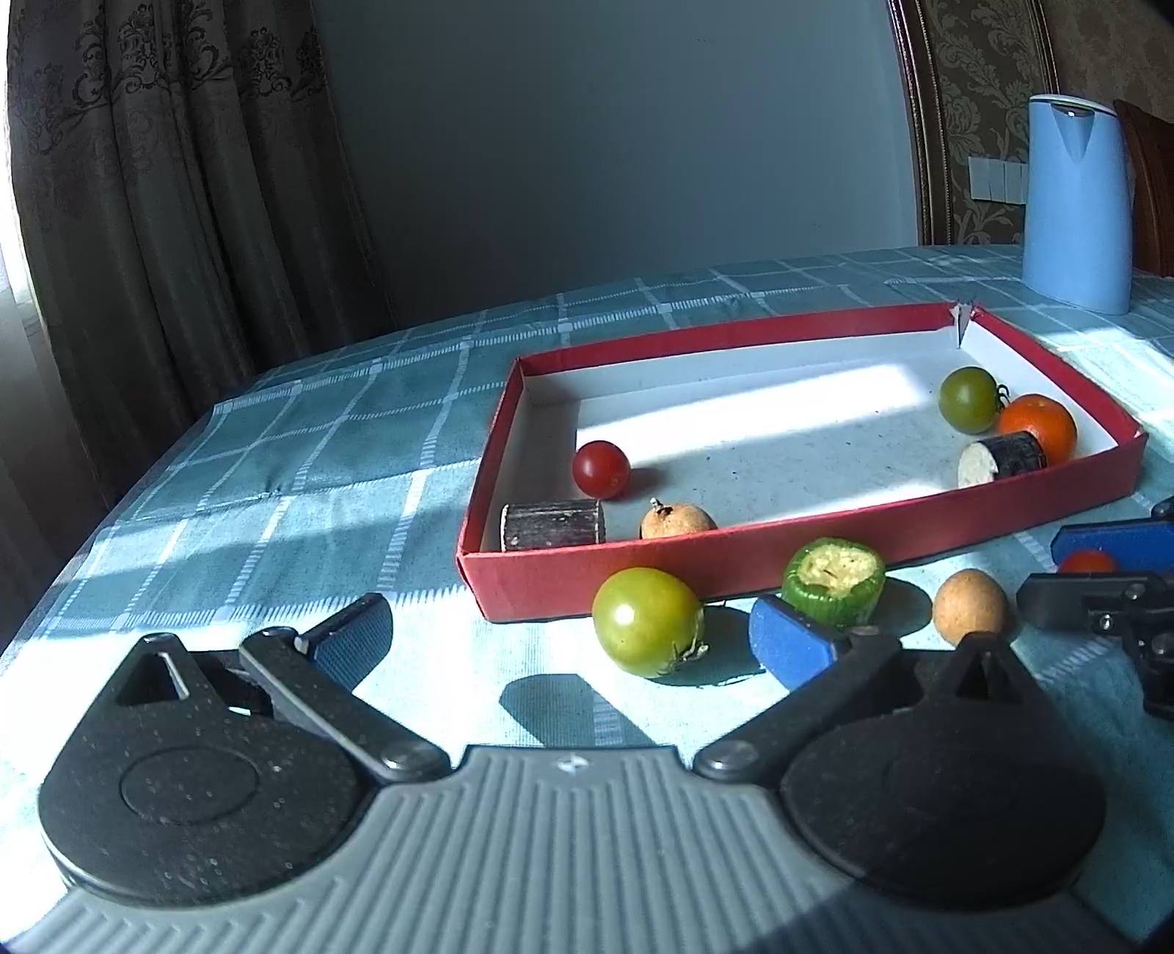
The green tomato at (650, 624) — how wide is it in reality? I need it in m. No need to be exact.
approximately 0.03m
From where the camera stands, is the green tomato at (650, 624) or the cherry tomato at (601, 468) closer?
the green tomato
